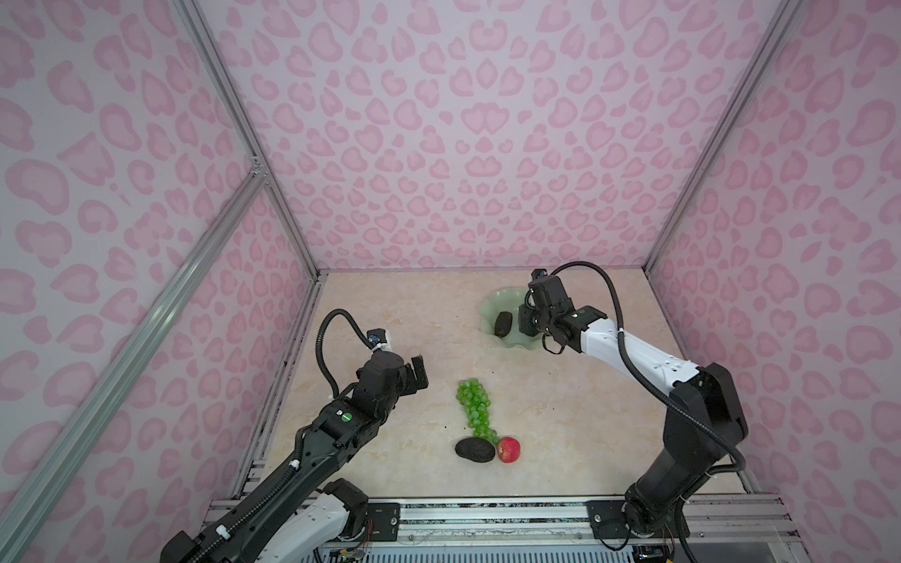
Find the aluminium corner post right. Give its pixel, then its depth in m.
(717, 140), 0.891 m
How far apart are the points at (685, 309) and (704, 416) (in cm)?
74.9
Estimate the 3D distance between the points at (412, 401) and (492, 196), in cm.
63.3
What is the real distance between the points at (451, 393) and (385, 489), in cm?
27.0
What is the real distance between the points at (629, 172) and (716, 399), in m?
0.711
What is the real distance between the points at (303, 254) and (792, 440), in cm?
139.4
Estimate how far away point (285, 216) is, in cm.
106.3
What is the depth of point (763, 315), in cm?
80.4
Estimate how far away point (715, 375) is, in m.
0.476
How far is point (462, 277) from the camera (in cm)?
122.5
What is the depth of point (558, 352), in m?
0.751
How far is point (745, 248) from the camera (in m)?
0.855
